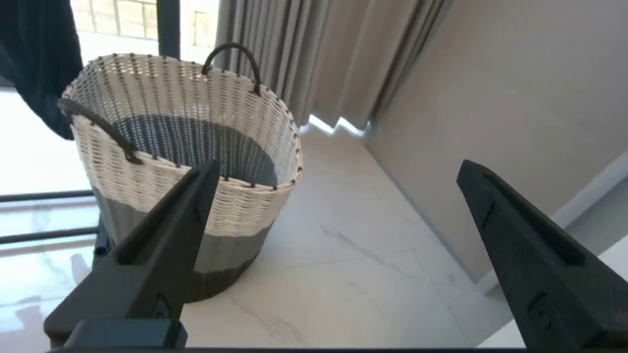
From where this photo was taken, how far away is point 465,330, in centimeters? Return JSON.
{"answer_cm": 93.9}
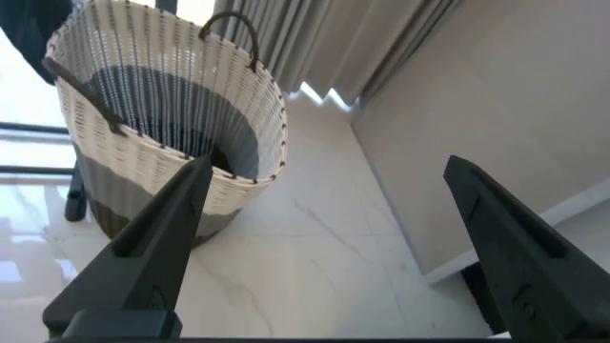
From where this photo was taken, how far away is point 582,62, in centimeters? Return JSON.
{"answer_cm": 84.3}
